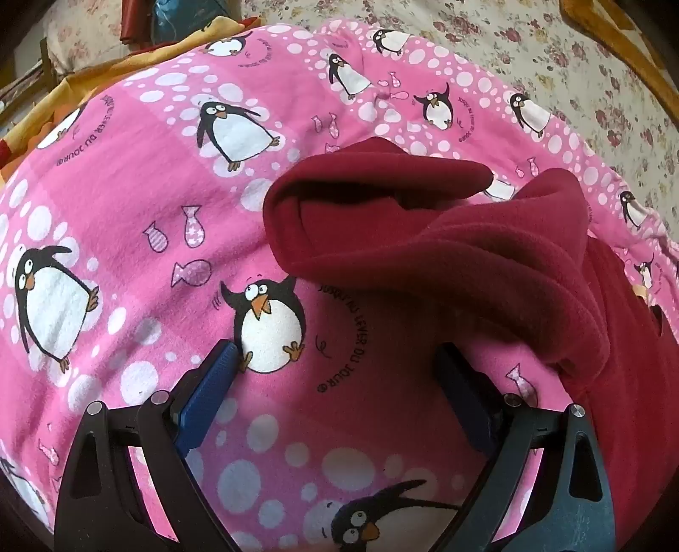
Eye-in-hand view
the point at column 309, row 294 observed depth	12 cm
the point at column 511, row 406 camera range	6 cm
Euclidean distance the point at column 511, row 406 to the point at column 385, row 382	5 cm
the point at column 384, row 296 depth from viewpoint	12 cm
the point at column 153, row 135 depth estimate	10 cm
more distant: the point at column 286, row 290 or the point at column 385, row 382	The point at column 286, row 290
